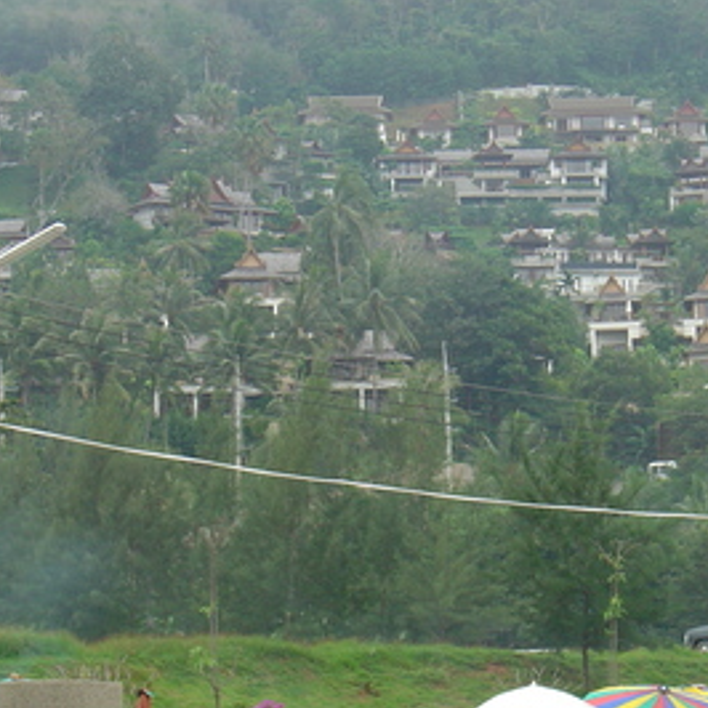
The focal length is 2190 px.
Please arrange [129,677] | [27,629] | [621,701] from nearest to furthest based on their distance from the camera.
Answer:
[621,701], [129,677], [27,629]

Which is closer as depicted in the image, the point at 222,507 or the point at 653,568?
the point at 653,568

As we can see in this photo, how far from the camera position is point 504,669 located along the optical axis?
5128cm

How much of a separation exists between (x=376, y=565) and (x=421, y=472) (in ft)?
18.0

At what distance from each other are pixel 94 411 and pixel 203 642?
10.3 metres

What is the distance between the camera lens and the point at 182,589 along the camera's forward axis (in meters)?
55.6

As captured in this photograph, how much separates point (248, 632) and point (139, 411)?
895 centimetres

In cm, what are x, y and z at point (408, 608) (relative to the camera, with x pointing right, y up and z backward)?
(137, -640, -5499)

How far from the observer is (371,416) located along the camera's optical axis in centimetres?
6355

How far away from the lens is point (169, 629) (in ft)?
181

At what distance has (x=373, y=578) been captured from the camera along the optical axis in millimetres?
54667

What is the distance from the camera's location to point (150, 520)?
5512 cm

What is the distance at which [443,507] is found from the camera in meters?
57.4

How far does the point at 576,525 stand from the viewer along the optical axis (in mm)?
46566

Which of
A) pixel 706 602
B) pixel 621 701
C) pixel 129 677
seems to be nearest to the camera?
pixel 621 701

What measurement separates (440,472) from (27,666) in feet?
62.7

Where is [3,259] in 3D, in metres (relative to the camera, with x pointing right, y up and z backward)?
(-3.56, 0.96, -22.46)

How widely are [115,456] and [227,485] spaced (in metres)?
4.71

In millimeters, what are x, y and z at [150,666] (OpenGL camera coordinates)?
(-4339, -6672, -46823)

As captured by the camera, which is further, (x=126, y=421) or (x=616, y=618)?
(x=126, y=421)

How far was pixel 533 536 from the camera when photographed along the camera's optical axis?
155 feet

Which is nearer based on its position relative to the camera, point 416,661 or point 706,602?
point 416,661

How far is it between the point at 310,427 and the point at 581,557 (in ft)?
38.4
